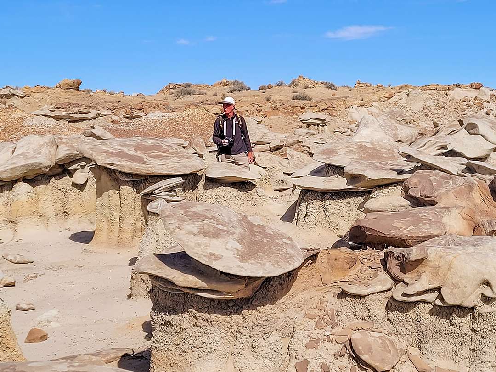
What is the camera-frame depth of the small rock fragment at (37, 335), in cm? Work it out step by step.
Edge pixels: (26, 336), (47, 336)
Actual size parallel to the image plane ≈ 19.7 cm
Size in the image = 47 - 26 = 21 px
Focal length ≈ 500 px
Distance = focal length · actual size / size in the image = 500 · 19.7 / 21 = 469.0 cm
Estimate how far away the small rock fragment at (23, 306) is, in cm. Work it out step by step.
Edge pixels: (15, 307), (35, 307)
Actual size parallel to the image plane ≈ 21.2 cm
Size in the image = 35 - 15 = 20 px
Distance = focal length · actual size / size in the image = 500 · 21.2 / 20 = 530.0 cm
